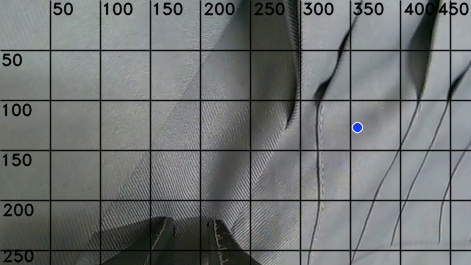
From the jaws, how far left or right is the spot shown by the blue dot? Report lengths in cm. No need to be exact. The lateral offset of the spot shown by the blue dot from the gripper fingertips is 8 cm to the right.
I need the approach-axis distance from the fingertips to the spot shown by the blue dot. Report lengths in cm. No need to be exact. The fingertips would draw level with the spot shown by the blue dot after a forward move of 5 cm.
